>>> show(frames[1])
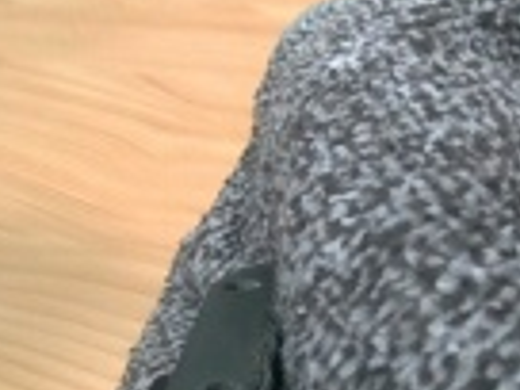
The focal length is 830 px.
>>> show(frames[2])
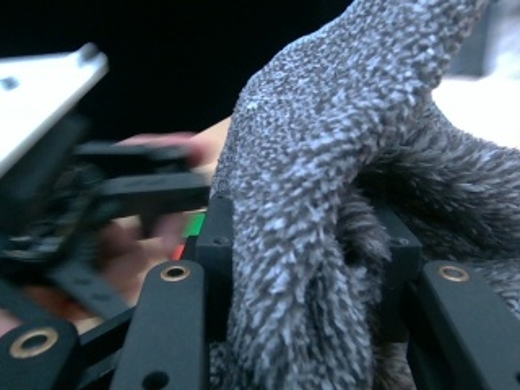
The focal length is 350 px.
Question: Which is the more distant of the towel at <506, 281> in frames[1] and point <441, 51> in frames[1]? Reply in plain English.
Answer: Out of the towel at <506, 281> in frames[1] and point <441, 51> in frames[1], the one further from the camera is point <441, 51> in frames[1].

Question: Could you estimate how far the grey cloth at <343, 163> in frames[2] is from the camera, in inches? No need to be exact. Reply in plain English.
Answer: From where the picture was taken, the grey cloth at <343, 163> in frames[2] is about 3 inches away.

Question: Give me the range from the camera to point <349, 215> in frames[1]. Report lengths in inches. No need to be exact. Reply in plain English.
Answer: Point <349, 215> in frames[1] has a depth from the camera of 3 inches.

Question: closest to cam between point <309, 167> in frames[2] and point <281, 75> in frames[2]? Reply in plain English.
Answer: Between point <309, 167> in frames[2] and point <281, 75> in frames[2], the one that comes first in depth is point <309, 167> in frames[2].

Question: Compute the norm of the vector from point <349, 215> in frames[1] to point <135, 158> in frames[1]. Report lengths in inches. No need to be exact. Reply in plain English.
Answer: A string stretched from point <349, 215> in frames[1] to point <135, 158> in frames[1] would measure 10 inches.

